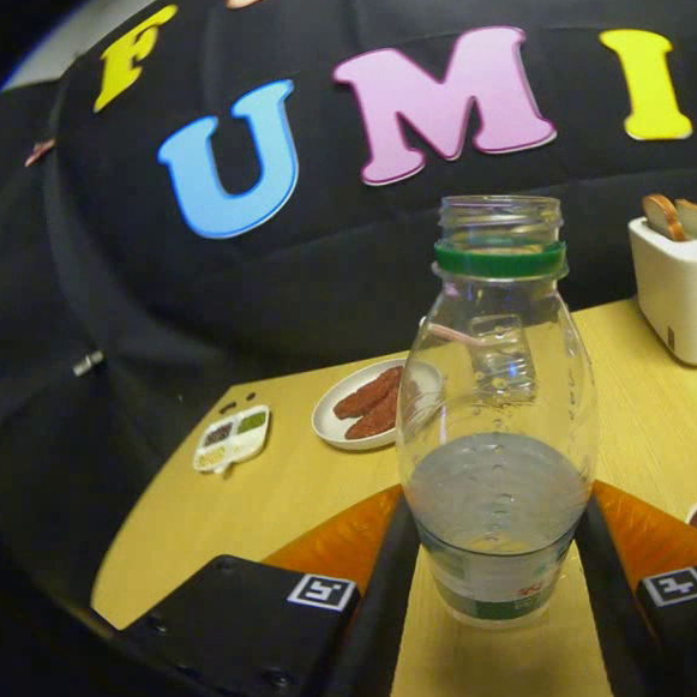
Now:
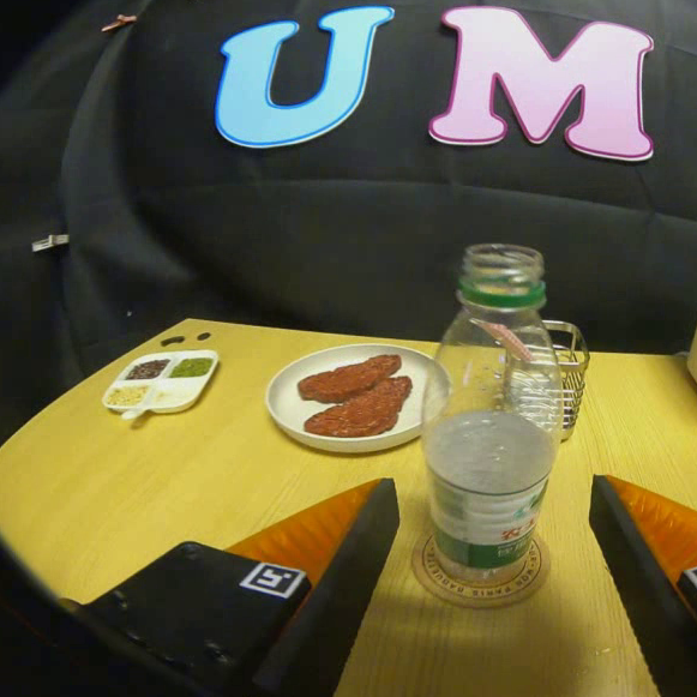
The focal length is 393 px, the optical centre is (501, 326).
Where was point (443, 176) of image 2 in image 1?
[389, 212]
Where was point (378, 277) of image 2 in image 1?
[370, 307]
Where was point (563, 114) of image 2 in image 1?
[466, 127]
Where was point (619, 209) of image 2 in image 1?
[542, 192]
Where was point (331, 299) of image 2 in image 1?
[341, 334]
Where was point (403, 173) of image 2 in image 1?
[356, 219]
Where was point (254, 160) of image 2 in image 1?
[234, 245]
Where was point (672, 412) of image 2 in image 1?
[626, 351]
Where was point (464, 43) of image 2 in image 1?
[361, 94]
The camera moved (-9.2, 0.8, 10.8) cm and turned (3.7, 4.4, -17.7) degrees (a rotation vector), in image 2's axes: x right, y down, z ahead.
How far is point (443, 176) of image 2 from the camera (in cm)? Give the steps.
In image 1: (389, 212)
Lens distortion: too large to triangulate
Estimated depth ≈ 54.1 cm
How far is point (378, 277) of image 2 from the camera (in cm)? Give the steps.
In image 1: (370, 307)
Lens distortion: too large to triangulate
Estimated depth ≈ 59.5 cm
